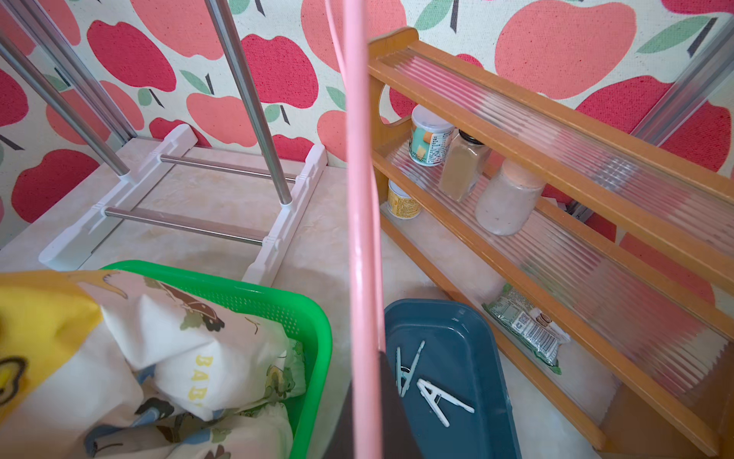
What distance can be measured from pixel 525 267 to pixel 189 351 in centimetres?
36.1

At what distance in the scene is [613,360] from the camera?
254 millimetres

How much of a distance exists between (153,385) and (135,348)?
4.0 cm

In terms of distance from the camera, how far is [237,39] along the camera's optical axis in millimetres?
301

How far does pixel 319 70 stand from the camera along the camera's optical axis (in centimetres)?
52.3

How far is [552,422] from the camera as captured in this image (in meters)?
0.356

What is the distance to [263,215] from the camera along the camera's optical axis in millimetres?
560

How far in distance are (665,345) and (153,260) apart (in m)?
0.766

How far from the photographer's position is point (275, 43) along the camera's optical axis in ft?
1.650

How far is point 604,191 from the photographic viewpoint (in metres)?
0.203

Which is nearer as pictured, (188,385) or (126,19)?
(188,385)

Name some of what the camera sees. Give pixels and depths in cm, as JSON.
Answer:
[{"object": "blue tray", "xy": [456, 317], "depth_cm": 40.6}]

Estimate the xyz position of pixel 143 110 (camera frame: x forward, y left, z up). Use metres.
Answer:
(0.678, 0.598, 0.272)

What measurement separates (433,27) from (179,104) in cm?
62.2

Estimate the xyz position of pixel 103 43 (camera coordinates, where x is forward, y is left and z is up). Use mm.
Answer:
(563, 584, 364)

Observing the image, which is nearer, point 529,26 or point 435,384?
point 435,384

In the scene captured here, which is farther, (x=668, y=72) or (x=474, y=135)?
(x=668, y=72)

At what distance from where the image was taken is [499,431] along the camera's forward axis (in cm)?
32.0
